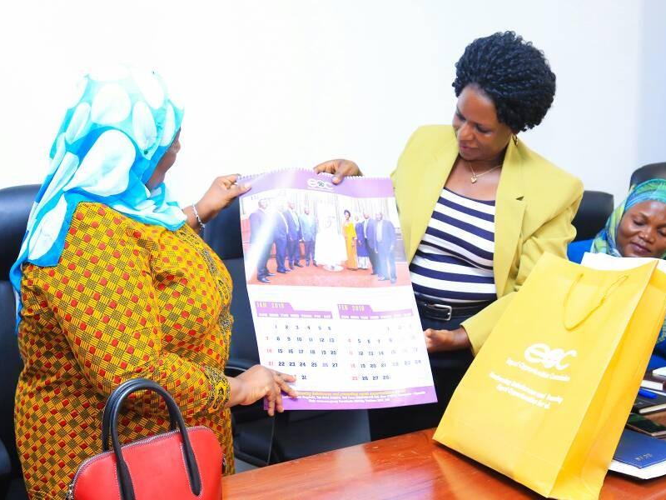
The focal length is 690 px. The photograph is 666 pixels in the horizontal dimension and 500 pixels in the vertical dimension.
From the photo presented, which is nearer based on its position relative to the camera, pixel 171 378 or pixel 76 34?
pixel 171 378

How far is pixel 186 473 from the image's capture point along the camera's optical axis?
3.01ft

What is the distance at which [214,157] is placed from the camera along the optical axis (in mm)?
2200

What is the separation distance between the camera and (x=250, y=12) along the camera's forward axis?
220 centimetres

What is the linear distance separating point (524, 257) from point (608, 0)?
198 centimetres

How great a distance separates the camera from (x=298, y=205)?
1498mm

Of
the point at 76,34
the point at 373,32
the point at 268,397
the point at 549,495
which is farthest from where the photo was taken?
the point at 373,32

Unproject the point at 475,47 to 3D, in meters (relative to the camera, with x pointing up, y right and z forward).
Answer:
(0.45, 0.32, 1.56)

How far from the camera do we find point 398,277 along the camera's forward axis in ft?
4.89

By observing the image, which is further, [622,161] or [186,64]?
[622,161]

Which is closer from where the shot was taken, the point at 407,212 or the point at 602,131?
the point at 407,212

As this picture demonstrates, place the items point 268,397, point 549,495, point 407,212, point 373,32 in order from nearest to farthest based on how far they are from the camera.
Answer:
point 549,495, point 268,397, point 407,212, point 373,32

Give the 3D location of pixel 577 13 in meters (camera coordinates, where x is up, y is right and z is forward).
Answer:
(0.98, 1.02, 2.91)

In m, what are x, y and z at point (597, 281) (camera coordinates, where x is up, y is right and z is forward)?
(-0.05, 0.44, 1.16)

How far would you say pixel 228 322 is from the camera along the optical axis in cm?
132

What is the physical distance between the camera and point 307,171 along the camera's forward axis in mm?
1562

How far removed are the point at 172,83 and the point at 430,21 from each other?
3.37 feet

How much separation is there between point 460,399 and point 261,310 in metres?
0.41

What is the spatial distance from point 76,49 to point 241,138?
0.56m

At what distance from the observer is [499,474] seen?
1159 mm

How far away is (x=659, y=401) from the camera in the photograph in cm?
154

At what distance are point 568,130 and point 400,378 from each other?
1.98m
